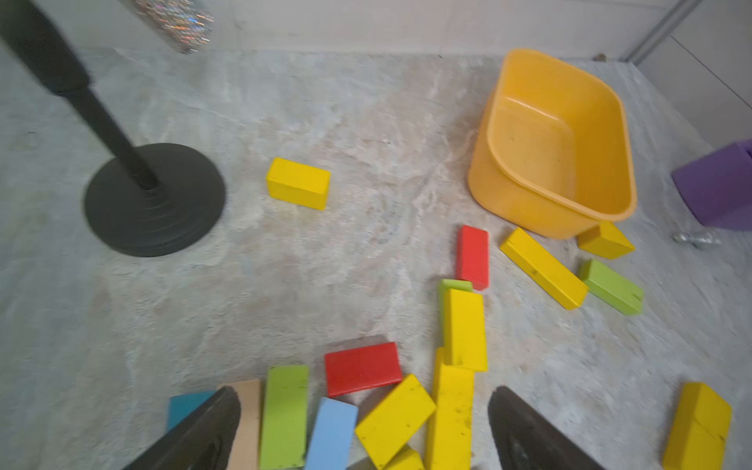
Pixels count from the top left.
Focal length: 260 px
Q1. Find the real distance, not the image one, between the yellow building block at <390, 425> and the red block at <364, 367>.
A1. The segment joining the yellow building block at <390, 425> and the red block at <364, 367> has a length of 3.9 centimeters.

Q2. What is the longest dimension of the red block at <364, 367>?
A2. The longest side of the red block at <364, 367> is approximately 5.5 centimeters.

